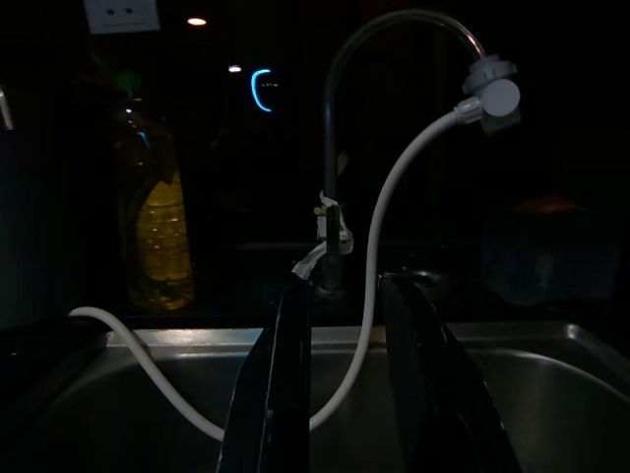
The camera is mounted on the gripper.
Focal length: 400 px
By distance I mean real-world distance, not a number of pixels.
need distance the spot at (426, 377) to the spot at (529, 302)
43.6 cm

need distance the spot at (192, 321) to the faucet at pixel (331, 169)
23.2 cm

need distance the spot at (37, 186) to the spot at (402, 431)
45.3 cm

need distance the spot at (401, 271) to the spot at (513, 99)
25.2 cm

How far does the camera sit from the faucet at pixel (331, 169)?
43.9 cm

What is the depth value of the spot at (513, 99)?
31.4 cm

